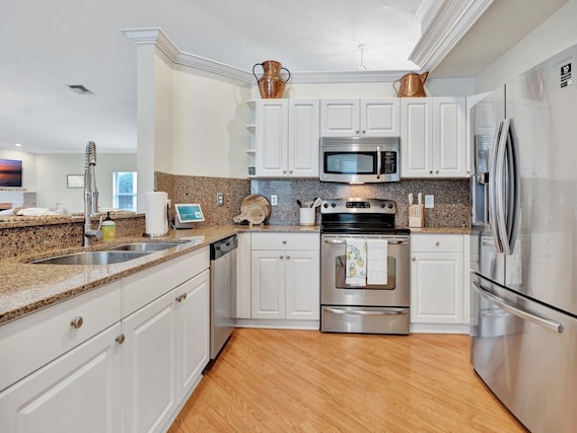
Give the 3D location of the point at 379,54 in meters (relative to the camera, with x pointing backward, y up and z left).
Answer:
(-3.36, 1.62, -0.91)

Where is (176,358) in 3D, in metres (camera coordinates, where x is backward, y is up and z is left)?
(-1.68, -0.70, 0.54)

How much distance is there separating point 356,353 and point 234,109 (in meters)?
2.50

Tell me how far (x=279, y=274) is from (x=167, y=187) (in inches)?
48.7

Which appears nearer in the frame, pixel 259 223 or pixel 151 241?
pixel 151 241

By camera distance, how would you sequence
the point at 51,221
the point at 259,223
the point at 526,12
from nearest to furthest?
1. the point at 51,221
2. the point at 526,12
3. the point at 259,223

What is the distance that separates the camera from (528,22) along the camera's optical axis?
2.21 meters

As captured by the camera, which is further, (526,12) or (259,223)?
(259,223)

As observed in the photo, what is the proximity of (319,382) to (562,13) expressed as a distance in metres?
2.70

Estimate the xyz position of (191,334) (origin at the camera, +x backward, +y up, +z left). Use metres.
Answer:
(-1.88, -0.64, 0.53)

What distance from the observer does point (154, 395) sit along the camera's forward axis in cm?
144

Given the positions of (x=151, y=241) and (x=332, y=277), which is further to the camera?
(x=332, y=277)

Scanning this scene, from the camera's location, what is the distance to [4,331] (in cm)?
76

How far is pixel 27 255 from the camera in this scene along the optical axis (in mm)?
1606

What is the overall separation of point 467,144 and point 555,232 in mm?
1831

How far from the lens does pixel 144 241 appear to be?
7.03 ft

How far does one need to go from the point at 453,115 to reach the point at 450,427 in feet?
8.17

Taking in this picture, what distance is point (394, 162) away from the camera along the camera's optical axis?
3077mm

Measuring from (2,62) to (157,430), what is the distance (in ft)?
14.2

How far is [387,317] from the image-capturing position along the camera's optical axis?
2812mm

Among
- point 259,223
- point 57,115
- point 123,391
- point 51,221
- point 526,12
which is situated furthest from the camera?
point 57,115

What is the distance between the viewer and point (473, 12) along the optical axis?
7.18ft

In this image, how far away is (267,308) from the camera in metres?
2.94
